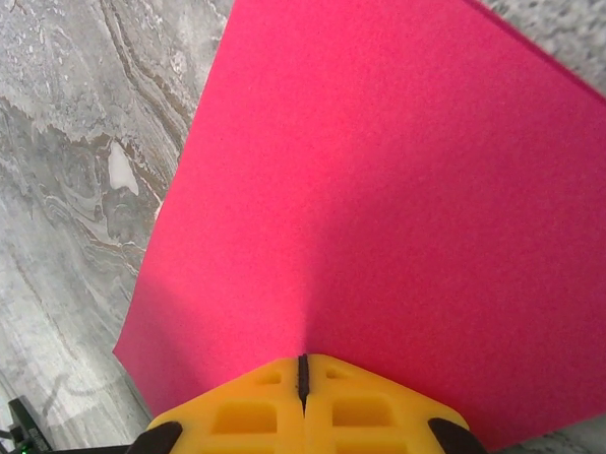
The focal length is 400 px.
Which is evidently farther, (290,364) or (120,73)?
(120,73)

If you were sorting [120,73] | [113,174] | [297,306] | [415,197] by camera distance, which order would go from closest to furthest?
[415,197], [297,306], [120,73], [113,174]

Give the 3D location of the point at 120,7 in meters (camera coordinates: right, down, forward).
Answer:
(-0.053, -0.064, 0.113)

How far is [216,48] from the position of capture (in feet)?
0.297

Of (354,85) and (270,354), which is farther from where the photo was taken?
(270,354)

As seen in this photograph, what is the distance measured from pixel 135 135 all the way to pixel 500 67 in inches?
4.23

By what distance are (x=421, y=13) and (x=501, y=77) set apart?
16 millimetres

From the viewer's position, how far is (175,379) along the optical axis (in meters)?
0.150

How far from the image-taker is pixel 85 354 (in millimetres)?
224

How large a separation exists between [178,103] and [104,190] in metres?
0.066

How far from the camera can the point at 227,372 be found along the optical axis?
12.3 centimetres

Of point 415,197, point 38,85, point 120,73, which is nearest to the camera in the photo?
point 415,197

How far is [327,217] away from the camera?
0.080 m

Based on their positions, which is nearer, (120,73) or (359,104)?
(359,104)

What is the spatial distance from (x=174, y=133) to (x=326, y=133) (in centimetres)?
5.4

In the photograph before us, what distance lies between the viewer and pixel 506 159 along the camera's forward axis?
0.055 meters

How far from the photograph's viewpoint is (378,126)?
0.068m

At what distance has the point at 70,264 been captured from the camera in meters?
0.202

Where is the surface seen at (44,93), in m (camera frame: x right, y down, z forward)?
(-0.112, -0.058, 0.169)

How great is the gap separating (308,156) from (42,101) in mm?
156

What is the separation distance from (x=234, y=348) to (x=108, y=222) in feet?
0.259

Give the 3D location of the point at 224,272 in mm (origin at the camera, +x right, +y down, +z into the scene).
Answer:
(-22, 13, 110)

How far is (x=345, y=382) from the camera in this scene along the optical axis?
76 millimetres
